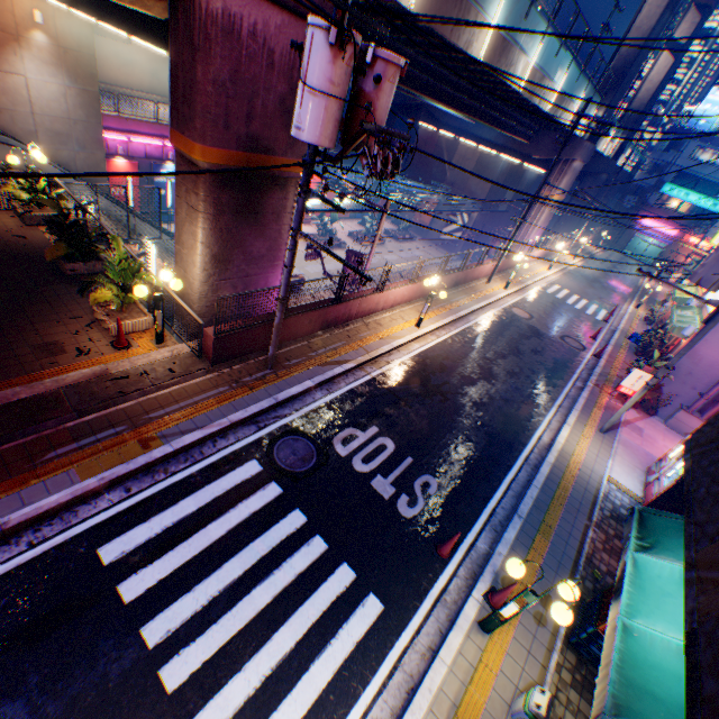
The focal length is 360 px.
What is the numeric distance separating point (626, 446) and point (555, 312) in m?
12.2

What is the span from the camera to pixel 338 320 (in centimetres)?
1344

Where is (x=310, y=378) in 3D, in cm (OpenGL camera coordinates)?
(-148, -56, -1085)

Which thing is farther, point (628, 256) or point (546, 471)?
point (628, 256)

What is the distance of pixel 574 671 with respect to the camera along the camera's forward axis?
21.9ft

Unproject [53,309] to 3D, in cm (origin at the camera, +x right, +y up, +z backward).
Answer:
(-822, 134, -966)

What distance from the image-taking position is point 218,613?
592 cm

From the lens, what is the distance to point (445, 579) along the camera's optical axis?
7.49 meters

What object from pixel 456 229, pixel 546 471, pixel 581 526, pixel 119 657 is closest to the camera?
pixel 119 657

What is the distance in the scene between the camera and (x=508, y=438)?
38.5ft

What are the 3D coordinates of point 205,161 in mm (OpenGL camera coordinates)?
(-3558, 4568, -8281)

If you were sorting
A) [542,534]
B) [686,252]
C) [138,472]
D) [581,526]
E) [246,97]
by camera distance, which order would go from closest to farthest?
[138,472] → [246,97] → [542,534] → [581,526] → [686,252]

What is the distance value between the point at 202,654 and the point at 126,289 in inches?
319

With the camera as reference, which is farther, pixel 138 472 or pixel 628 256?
pixel 628 256

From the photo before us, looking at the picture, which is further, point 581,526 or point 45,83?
point 45,83

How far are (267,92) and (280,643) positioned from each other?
11.1m

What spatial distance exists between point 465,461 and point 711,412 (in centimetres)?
1144

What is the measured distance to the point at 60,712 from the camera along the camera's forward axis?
4.64m

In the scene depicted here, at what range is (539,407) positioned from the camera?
13781 mm

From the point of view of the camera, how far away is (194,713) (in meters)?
4.98

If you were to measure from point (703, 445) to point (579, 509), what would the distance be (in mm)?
5644

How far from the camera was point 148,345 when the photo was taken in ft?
31.6

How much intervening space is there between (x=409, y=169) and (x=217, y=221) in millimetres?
46291
